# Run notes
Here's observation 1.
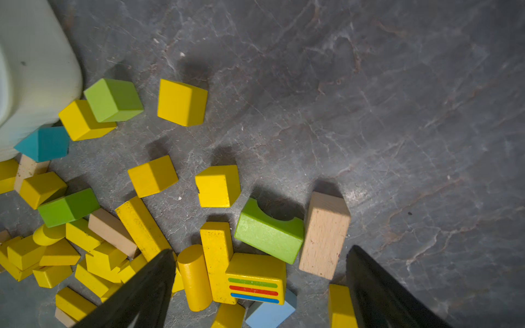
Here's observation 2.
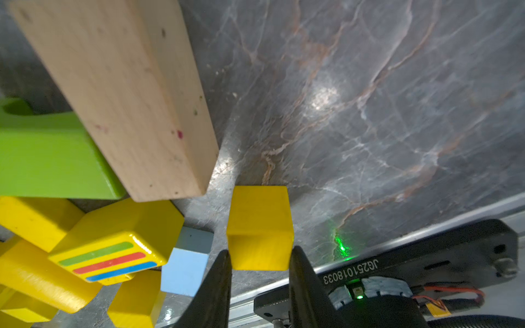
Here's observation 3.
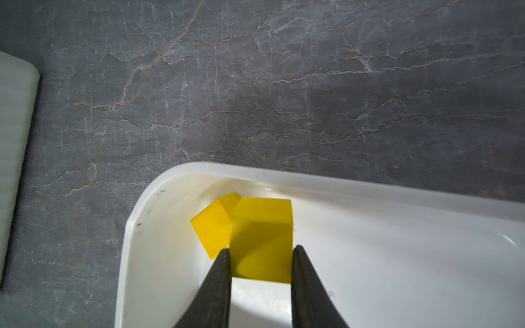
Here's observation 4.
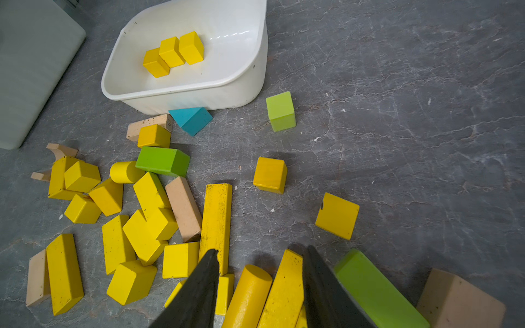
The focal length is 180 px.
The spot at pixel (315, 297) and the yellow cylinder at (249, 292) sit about 11.5 cm from each other.
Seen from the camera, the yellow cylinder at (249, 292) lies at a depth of 16.9 cm.
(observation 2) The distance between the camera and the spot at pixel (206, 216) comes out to 12.1 cm.
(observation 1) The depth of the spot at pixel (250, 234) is 16.7 cm.
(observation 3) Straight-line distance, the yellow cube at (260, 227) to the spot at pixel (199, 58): 16.0 cm.
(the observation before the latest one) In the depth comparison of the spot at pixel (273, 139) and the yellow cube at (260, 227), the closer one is the yellow cube at (260, 227).
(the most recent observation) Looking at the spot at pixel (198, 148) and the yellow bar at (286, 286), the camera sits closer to the yellow bar at (286, 286).
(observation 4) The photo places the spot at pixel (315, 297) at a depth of 7.7 cm.
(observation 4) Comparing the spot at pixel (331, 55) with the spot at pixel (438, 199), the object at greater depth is the spot at pixel (331, 55).
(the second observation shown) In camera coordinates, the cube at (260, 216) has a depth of 9.0 cm.
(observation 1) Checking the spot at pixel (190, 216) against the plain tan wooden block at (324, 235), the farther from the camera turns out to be the spot at pixel (190, 216).
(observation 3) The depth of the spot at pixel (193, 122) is 17.4 cm.
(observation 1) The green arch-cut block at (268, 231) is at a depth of 16.1 cm.
